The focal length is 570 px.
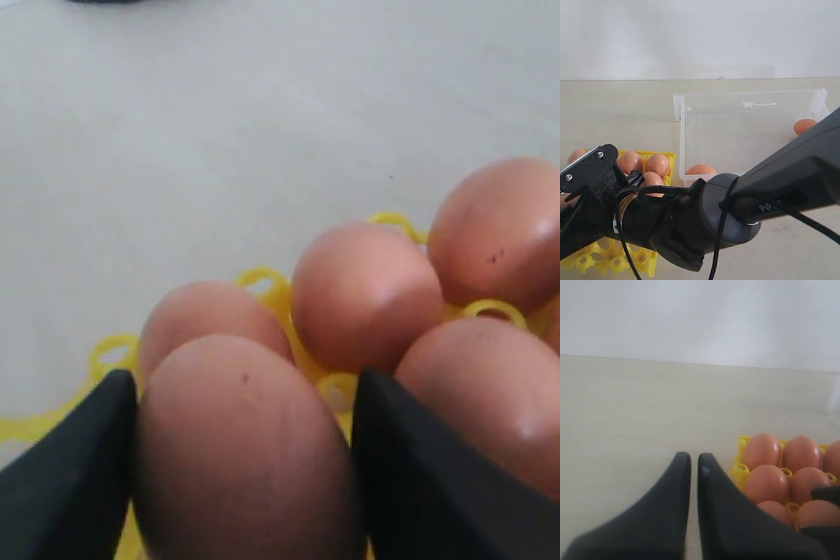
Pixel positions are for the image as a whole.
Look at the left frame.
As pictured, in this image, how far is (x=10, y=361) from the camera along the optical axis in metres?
0.23

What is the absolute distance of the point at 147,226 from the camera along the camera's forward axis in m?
0.28

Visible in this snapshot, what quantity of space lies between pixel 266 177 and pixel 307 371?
0.528 ft

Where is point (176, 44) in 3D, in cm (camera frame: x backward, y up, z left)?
(-43.2, 18.0, 7.9)

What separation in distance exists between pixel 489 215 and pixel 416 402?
0.249 ft

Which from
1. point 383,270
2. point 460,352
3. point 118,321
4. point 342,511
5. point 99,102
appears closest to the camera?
point 342,511

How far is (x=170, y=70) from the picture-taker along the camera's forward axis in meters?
0.40

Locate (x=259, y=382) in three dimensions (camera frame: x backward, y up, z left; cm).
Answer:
(-9.5, -1.7, 0.3)

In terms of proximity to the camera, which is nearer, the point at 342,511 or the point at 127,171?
the point at 342,511

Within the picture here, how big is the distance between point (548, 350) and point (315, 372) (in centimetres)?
5.8

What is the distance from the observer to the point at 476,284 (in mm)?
165

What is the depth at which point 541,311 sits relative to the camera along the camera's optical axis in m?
0.17

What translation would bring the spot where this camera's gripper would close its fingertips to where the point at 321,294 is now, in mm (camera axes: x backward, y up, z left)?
(-29, 23, -18)

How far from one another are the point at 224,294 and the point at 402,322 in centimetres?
4.5

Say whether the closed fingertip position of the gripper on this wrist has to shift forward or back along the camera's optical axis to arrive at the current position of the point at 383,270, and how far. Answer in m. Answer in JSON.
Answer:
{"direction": "forward", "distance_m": 0.026}

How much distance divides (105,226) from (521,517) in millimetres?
247

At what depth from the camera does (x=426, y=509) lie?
84 millimetres

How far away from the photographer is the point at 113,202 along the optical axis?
0.30m

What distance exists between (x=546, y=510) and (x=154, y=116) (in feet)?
1.09

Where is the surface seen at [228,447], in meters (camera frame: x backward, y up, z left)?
(-0.087, -0.025, 0.008)

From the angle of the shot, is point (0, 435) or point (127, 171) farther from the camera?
point (127, 171)

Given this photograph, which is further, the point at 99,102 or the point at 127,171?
the point at 99,102

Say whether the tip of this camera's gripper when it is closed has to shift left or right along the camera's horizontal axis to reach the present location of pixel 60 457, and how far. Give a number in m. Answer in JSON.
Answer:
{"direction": "left", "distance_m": 0.025}

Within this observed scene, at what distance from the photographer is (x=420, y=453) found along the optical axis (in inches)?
3.49

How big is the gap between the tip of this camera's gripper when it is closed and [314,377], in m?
0.04

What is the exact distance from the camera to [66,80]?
40.7 centimetres

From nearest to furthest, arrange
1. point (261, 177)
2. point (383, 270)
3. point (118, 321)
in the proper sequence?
point (383, 270) → point (118, 321) → point (261, 177)
